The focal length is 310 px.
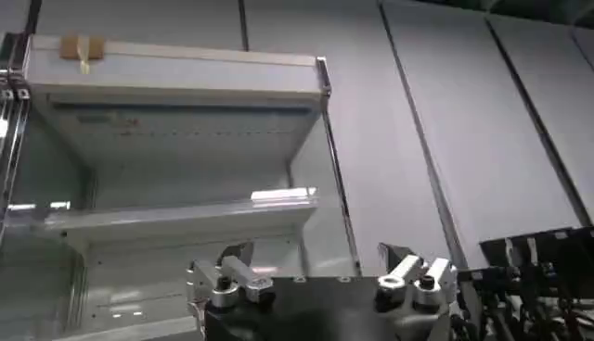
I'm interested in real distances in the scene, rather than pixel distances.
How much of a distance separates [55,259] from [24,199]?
10.95 inches

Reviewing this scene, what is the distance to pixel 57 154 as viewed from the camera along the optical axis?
1.067 m

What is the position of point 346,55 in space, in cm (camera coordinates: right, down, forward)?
(36.0, -88.2, 225.9)

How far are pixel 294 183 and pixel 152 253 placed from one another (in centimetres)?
69.6

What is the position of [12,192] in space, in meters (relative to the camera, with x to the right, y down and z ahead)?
(-0.751, 0.047, 0.801)

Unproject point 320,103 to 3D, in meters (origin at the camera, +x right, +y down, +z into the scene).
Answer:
(0.087, -0.272, 1.174)

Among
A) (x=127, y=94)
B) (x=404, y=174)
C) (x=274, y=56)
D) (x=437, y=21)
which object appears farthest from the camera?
(x=437, y=21)

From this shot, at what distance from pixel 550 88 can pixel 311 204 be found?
2.947 m

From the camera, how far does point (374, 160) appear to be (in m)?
2.003

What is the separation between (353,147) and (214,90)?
1153 mm

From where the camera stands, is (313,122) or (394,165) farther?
(394,165)

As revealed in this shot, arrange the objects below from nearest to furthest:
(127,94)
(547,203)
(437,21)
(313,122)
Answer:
(127,94)
(313,122)
(547,203)
(437,21)

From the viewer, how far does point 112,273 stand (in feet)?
3.955

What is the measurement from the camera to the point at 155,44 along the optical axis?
1.842 meters

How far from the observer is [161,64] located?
1007mm

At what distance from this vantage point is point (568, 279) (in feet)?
5.062

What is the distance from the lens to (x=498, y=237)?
6.813 feet

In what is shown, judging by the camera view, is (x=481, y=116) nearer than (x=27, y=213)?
No

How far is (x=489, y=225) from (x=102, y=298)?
7.429 feet

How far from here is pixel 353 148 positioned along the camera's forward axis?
1.990m

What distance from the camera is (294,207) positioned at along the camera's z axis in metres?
1.140

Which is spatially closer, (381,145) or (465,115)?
(381,145)

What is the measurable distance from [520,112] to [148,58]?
9.433ft
